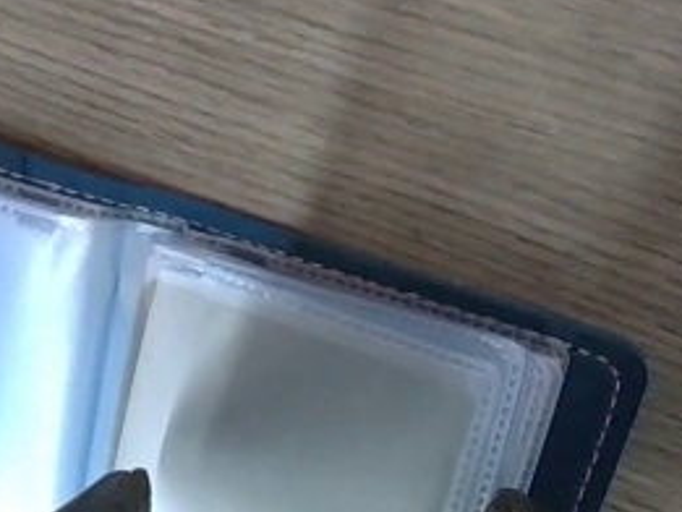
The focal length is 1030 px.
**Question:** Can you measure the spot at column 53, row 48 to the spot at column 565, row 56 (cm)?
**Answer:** 8.0

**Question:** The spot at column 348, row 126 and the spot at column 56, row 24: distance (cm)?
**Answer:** 5.1

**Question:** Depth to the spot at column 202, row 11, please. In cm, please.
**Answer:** 15.7

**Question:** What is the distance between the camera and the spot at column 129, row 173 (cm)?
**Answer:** 16.5

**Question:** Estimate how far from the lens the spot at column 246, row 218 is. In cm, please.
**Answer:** 15.8

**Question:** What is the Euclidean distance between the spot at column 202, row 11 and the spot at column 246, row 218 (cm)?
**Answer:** 3.1

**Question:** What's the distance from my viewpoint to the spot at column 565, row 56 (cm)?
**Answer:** 14.1

